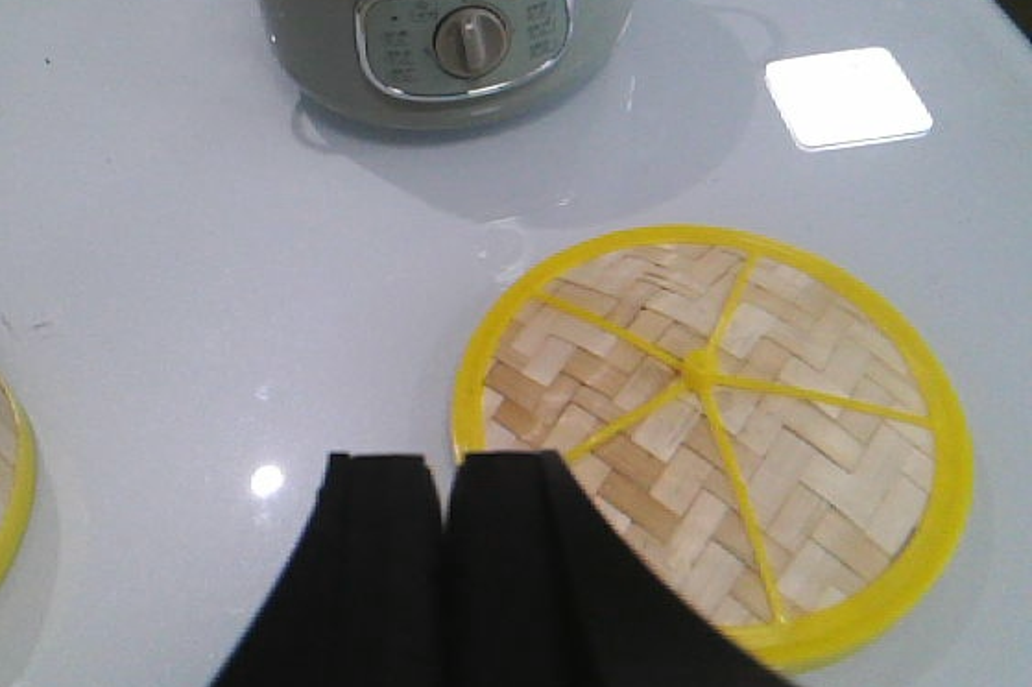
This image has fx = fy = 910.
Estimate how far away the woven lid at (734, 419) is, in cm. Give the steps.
True span ≈ 21.9 cm
Edge pixels: (524, 277), (945, 561)
Span in the image = √((945 - 524)² + (561 - 277)²) = 508 px
Depth = focal length · true span / span in the image = 910 · 21.9 / 508 = 39.2 cm
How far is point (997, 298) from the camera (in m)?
0.45
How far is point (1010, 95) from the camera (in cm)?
54.5
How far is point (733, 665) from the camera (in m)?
0.07
